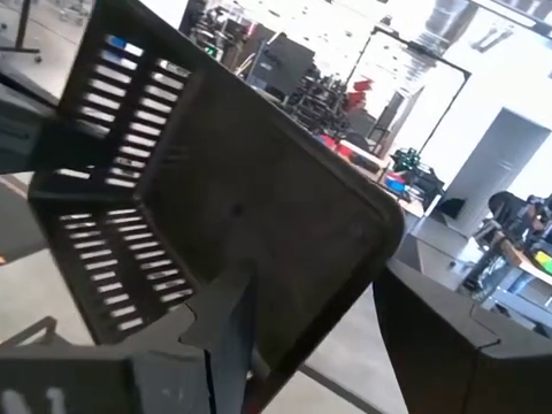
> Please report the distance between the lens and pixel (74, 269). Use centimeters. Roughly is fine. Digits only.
16
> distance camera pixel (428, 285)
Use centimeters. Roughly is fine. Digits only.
8
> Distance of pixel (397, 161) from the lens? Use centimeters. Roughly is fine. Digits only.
353
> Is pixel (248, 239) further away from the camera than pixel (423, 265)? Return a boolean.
false
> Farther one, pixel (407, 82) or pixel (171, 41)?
pixel (407, 82)
